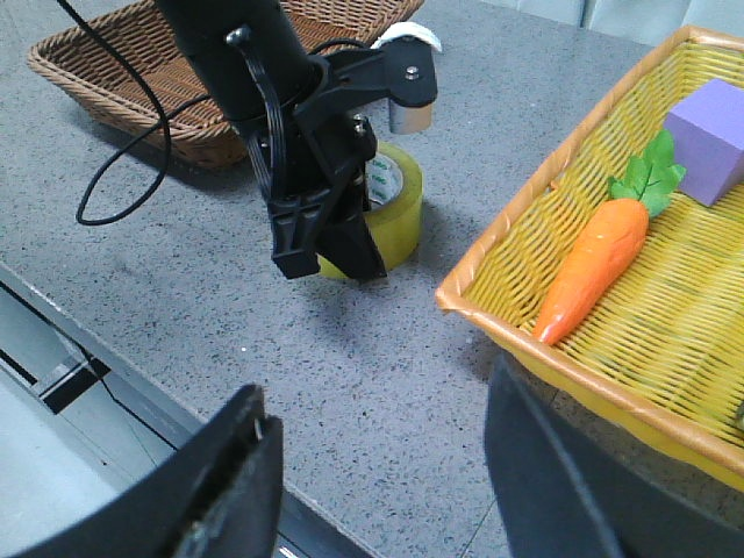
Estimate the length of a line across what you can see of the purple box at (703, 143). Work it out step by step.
Physical span: about 8.9 cm
Opposite edges: (703, 85), (703, 204)
Span in pixels = 204 - 85 = 119 px
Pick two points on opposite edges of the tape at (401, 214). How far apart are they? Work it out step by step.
Physical span: about 9.5 cm
Opposite edges: (392, 269), (395, 147)
Span in pixels = sqrt((395 - 392)^2 + (269 - 147)^2) = 122 px
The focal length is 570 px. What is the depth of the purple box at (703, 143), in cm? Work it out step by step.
Distance = focal length * physical span / span in pixels = 570 * 8.9 / 119 = 42.6 cm
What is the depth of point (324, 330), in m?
0.381
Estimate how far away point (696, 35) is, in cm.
49.0
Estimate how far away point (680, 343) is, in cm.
36.0
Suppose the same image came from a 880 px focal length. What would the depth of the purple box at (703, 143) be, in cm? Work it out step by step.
Distance = focal length * physical span / span in pixels = 880 * 8.9 / 119 = 65.8 cm
